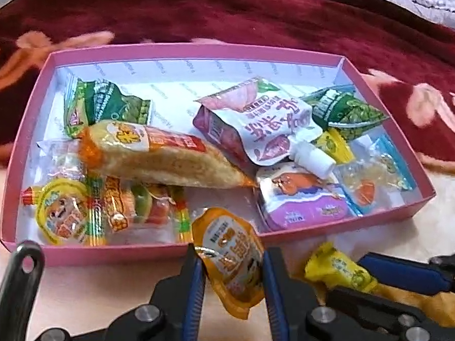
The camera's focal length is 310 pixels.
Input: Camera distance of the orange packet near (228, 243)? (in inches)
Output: About 4.5 in from the camera.
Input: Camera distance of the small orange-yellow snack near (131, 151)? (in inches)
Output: About 5.9 in from the camera.
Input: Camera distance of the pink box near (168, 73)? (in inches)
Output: About 10.3 in from the camera.
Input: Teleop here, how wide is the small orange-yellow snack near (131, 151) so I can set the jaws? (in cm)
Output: About 2.9 cm.
